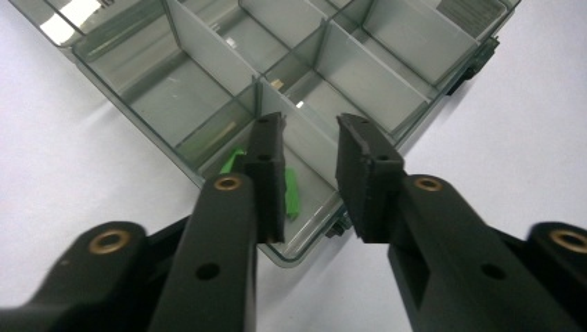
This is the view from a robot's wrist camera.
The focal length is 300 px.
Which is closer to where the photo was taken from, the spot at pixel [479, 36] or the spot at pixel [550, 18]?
Pretty sure it's the spot at pixel [479, 36].
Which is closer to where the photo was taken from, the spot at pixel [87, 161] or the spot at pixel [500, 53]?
Pretty sure it's the spot at pixel [87, 161].
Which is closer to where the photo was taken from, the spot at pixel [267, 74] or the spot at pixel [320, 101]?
Pretty sure it's the spot at pixel [267, 74].
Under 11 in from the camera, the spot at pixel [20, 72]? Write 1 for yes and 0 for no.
1
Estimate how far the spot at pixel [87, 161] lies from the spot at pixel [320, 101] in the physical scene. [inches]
~5.1 in
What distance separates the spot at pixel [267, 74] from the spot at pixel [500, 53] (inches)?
It's about 7.0 in.
